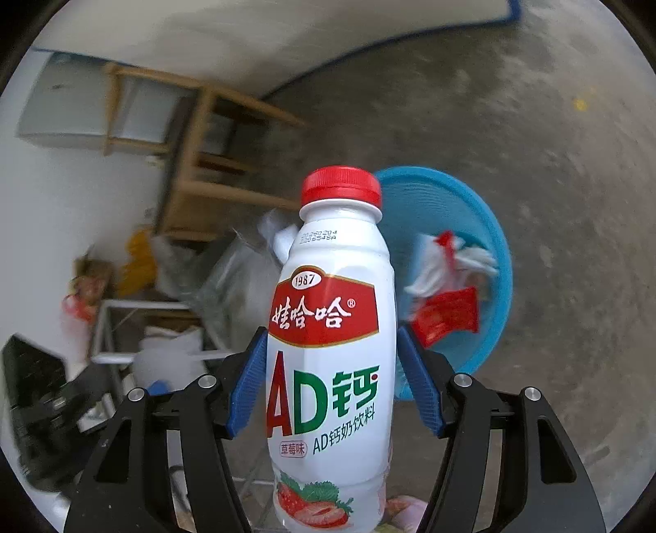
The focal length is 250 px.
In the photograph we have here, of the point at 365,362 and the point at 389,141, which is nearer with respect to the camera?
the point at 365,362

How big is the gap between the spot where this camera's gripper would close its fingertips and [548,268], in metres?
0.370

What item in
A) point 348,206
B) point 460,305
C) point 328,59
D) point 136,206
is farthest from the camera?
point 136,206

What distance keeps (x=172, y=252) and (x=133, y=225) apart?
826 mm

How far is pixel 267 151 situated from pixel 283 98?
270 mm

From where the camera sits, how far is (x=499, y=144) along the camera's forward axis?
341 millimetres

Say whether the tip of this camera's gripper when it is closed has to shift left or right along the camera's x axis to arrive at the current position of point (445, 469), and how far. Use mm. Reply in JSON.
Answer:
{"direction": "right", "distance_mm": 25}

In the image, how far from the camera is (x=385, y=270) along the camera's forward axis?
0.094 m

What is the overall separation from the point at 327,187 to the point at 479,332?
7.87 inches

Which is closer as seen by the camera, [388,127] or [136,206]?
[388,127]

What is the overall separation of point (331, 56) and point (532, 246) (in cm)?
85.7

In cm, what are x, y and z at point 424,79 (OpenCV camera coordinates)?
(21.3, -45.7, 44.7)

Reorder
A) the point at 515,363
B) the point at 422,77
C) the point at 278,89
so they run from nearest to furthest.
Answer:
the point at 515,363
the point at 422,77
the point at 278,89

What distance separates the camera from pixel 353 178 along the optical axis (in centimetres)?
9.5

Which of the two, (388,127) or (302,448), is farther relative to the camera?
(388,127)

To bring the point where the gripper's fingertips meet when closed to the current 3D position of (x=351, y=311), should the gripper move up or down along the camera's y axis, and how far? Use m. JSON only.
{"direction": "up", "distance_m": 0.023}

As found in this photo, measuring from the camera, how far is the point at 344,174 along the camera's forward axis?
0.095 m

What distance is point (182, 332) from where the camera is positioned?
53.57 inches

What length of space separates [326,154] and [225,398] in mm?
707

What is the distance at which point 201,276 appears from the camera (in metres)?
1.086

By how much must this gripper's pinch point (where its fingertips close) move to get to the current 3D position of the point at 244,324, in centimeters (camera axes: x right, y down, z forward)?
(-36.6, 17.9, 83.5)

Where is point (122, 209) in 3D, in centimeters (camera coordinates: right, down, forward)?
(-161.9, -47.2, 137.2)

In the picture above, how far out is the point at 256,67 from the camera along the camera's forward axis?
749 mm

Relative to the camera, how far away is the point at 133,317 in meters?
1.451

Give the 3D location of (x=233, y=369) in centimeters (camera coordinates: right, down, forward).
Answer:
(-3.8, 3.7, 8.4)

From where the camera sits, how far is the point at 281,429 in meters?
0.079

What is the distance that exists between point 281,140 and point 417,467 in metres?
1.098
